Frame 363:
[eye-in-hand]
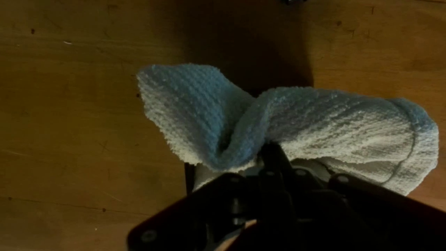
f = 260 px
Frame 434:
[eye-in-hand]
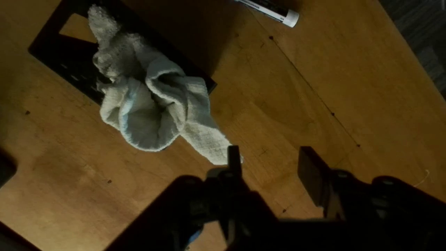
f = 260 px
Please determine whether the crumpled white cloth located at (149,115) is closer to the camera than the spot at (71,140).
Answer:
Yes.
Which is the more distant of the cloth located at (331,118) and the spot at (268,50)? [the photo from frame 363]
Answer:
The spot at (268,50) is further.
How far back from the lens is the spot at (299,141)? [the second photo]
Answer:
Maybe 0.385 m.
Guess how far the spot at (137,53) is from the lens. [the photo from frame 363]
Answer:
0.306 m from the camera.
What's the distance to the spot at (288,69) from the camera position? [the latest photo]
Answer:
Roughly 0.360 m.
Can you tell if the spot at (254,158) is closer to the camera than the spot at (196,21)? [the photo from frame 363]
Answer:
Yes.
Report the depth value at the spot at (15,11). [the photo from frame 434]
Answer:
Somewhere near 0.312 m.
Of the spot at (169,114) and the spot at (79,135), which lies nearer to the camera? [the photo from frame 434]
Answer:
That's the spot at (169,114).
